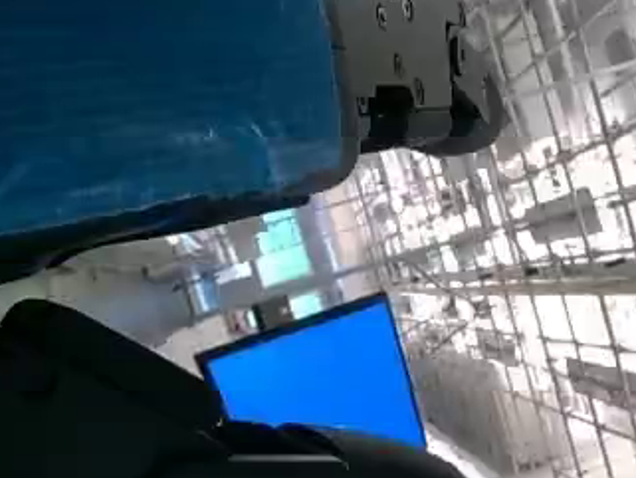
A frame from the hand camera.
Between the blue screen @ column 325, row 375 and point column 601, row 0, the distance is 3.34 metres.
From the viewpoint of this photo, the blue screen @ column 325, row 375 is 1.41 metres away.
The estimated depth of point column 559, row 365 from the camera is 5.38 metres.
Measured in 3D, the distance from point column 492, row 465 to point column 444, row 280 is 1.52 metres.
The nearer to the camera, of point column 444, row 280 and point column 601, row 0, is point column 601, row 0.
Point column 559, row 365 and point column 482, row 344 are 0.89 metres apart.
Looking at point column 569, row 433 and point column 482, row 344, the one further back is point column 482, row 344.
